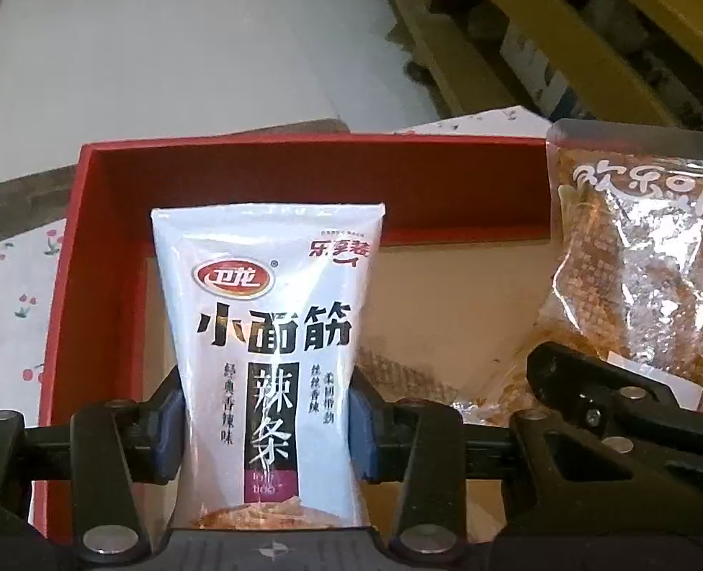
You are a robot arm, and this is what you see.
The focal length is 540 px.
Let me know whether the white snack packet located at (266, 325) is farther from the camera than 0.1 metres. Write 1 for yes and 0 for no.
1
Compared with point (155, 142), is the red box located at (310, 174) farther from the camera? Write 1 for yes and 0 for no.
1
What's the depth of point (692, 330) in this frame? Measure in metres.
0.14 metres
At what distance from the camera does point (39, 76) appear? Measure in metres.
0.75 metres
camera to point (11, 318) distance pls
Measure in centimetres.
23 centimetres
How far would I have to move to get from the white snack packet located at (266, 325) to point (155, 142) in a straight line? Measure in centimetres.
12 centimetres
